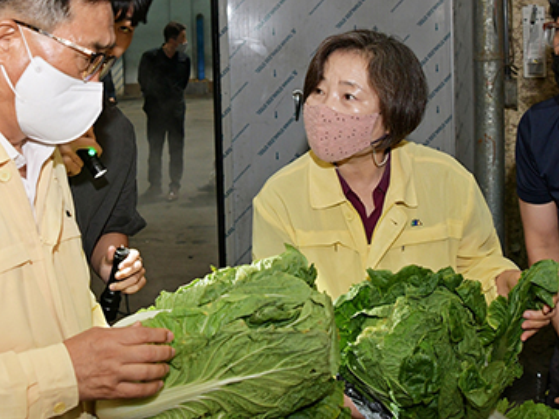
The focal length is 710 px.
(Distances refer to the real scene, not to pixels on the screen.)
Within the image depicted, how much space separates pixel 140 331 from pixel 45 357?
0.71 ft

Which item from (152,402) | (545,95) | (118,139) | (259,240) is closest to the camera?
(152,402)

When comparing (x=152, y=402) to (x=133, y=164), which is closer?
(x=152, y=402)

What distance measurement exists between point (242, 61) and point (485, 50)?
1.77 meters

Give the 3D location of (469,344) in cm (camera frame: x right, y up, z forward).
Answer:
(50, -35, 185)

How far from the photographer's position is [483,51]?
4801mm

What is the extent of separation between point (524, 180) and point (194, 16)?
11699mm

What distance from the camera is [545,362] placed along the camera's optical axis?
4.85 meters

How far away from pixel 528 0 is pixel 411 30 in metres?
0.92

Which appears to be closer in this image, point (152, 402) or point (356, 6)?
point (152, 402)

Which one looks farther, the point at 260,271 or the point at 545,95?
the point at 545,95

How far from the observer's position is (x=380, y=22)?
207 inches

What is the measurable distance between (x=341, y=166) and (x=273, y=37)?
9.35ft

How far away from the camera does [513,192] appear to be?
4.88 m

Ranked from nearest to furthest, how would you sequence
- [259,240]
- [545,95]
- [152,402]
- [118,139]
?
[152,402], [259,240], [118,139], [545,95]

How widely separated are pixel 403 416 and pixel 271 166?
3781mm

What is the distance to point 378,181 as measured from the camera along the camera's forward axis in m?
2.67

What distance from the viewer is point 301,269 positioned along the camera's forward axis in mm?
1955

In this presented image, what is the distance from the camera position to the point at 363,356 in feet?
5.83

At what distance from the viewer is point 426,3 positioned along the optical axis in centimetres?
522

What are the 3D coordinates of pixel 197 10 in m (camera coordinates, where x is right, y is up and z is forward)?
(-1.56, 3.80, 13.47)

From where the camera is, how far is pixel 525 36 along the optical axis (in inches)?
181

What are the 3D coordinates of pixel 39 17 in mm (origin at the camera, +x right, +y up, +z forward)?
(-602, 483, 1792)
